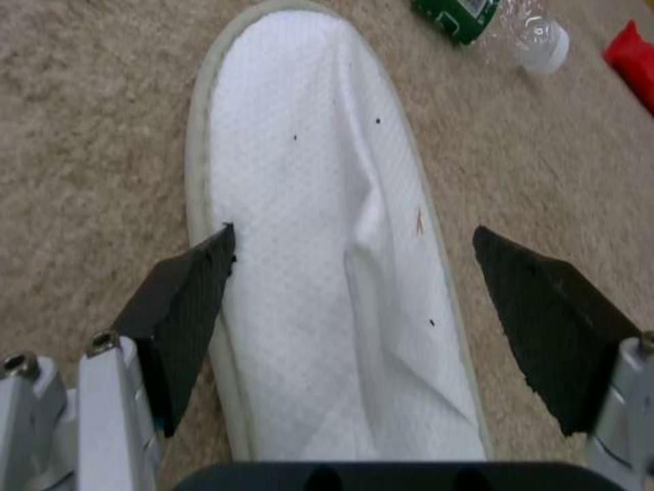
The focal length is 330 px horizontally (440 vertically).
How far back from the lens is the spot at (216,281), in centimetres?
Looks like 10.9 cm.
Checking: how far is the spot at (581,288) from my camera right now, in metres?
0.089 m.
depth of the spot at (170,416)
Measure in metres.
It's roughly 0.080 m from the lens.
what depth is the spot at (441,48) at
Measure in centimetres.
About 24.3 cm.
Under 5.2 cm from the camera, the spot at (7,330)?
no
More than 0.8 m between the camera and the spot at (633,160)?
no
